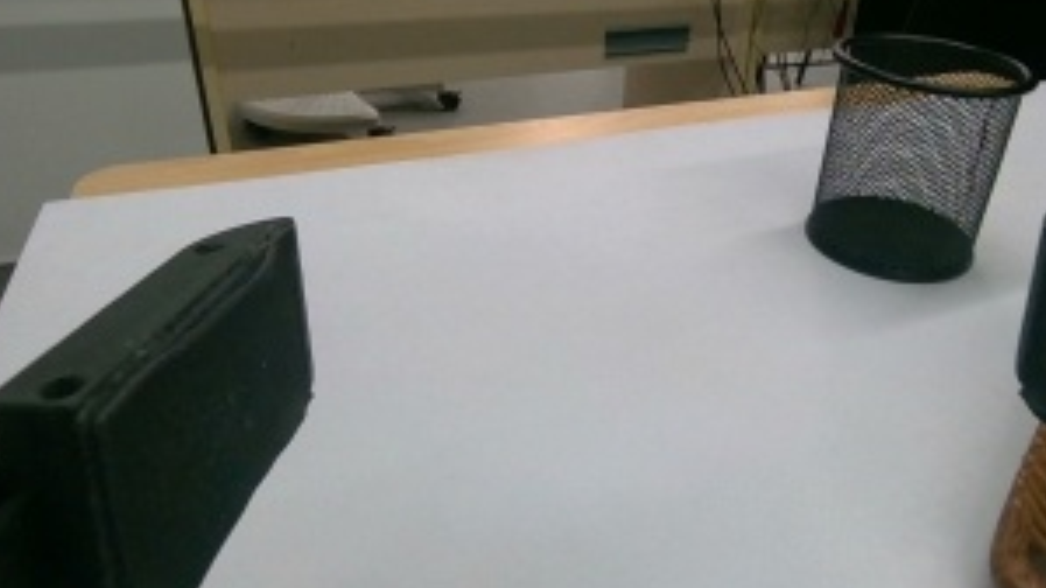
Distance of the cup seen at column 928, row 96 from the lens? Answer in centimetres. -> 32.2 centimetres.
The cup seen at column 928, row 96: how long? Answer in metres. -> 0.123 metres.
